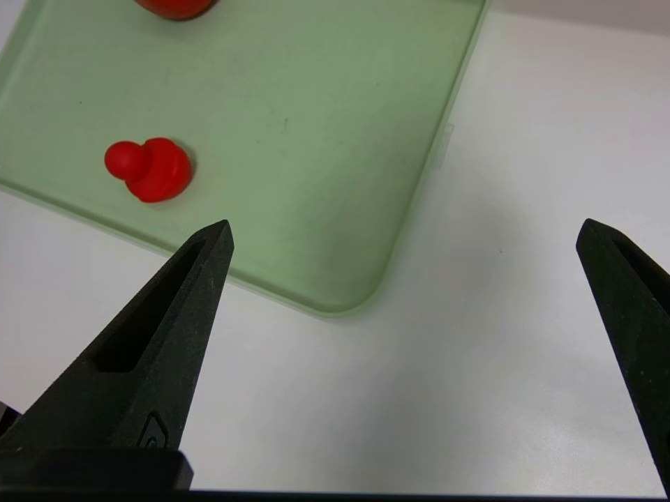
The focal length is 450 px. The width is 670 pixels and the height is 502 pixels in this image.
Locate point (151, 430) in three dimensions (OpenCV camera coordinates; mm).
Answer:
(-31, 30, 78)

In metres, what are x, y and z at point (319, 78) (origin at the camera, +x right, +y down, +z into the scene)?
(-0.011, -0.120, 0.317)

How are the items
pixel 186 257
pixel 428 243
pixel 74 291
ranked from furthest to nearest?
pixel 74 291, pixel 428 243, pixel 186 257

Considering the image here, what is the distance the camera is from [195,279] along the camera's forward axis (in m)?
0.10

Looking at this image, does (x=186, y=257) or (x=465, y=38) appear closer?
(x=186, y=257)

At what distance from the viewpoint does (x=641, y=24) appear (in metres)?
0.26

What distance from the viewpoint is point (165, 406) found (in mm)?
84

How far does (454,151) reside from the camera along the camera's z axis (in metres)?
0.28

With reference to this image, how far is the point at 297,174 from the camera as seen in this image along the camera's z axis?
1.005ft

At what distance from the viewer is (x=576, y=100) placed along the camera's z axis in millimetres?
264

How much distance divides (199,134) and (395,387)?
0.22 metres

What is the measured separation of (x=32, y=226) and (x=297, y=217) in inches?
8.75

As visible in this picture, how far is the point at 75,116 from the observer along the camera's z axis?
0.38 m

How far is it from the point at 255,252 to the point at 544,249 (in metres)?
0.18

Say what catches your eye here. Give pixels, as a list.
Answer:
- apple (176, 7)

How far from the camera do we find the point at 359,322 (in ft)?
0.90

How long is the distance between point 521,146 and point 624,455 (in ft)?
0.59

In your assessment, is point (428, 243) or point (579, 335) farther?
point (428, 243)
